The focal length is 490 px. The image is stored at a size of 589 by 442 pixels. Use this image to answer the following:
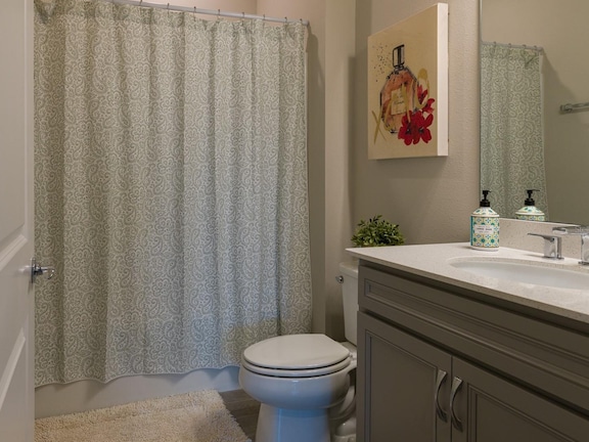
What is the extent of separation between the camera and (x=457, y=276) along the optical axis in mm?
1206

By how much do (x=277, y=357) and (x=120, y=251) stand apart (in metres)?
0.97

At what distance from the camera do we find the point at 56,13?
2.22 metres

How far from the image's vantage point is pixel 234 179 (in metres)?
2.52

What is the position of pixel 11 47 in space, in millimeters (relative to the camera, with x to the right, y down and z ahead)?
(-536, -328, 928)

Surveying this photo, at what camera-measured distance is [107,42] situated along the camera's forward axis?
2.29 m

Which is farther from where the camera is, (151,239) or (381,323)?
(151,239)

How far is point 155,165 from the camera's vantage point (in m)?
2.39

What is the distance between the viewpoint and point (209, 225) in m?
2.49

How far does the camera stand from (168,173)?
2.41m

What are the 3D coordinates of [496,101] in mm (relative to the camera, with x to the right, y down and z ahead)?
(718, -423, 1769)

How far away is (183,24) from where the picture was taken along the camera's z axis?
2.40 meters

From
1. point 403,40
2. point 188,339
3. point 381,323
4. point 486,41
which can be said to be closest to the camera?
point 381,323

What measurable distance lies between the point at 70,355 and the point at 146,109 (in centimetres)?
123

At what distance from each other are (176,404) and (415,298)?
157cm

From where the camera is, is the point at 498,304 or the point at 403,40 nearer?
the point at 498,304

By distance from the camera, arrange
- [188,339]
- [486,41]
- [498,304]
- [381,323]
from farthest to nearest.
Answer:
[188,339], [486,41], [381,323], [498,304]

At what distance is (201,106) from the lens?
2444 mm

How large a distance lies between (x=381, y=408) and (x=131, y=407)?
1.42 meters

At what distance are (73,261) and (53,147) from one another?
53cm

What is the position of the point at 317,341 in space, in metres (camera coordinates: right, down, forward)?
(0.10, 0.51, 2.10)

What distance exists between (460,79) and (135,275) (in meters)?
1.69

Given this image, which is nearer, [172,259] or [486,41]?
[486,41]
